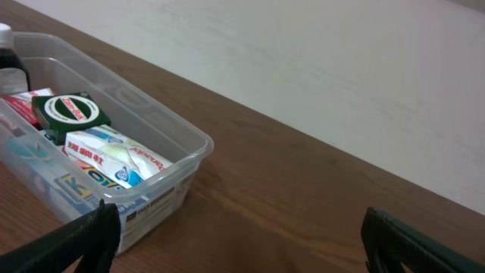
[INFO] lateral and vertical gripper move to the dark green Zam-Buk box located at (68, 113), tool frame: 0.208 m left / 0.027 m down
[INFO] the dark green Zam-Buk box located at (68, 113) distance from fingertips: 0.293 m
